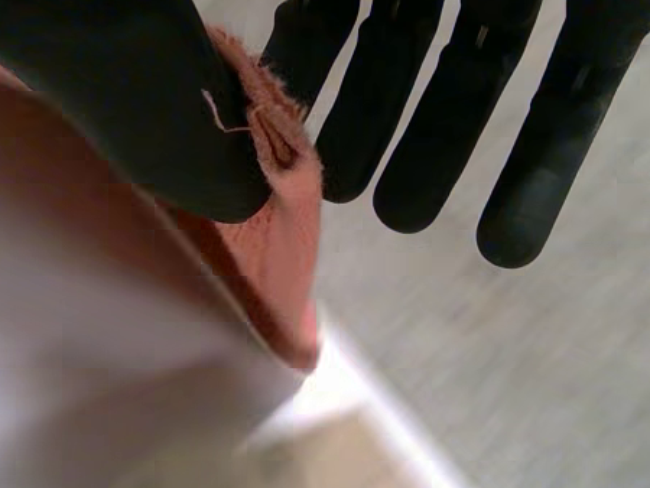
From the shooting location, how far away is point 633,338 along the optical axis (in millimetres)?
495

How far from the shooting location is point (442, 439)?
554 millimetres

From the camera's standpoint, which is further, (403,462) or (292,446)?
(403,462)

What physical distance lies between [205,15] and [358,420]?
0.47 metres

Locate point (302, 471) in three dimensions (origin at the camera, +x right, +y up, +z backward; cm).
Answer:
(-0.9, -9.5, -23.7)

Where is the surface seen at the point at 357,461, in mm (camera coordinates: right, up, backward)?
(16, -103, -269)

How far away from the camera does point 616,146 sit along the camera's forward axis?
19.24 inches

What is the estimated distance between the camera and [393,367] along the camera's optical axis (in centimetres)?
56.2

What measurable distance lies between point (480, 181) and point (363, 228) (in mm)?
120

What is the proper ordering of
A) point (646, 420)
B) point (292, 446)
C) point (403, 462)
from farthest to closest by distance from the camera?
point (646, 420) → point (403, 462) → point (292, 446)

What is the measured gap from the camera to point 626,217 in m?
0.49

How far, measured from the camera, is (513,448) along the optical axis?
1.751 feet

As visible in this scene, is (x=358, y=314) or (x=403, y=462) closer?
(x=403, y=462)

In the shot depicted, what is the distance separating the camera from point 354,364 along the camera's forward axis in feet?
1.81

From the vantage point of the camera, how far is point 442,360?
0.55 meters

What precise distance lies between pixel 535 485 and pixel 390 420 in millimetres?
153

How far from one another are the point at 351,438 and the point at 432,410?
30.0 centimetres

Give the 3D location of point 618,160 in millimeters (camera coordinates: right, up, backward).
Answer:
(256, 72, -489)

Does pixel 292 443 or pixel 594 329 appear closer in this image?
pixel 292 443

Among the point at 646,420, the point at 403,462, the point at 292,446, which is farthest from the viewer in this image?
the point at 646,420

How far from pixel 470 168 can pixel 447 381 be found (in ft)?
0.68

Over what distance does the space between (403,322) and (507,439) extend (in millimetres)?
147

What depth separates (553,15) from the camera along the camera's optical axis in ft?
1.62
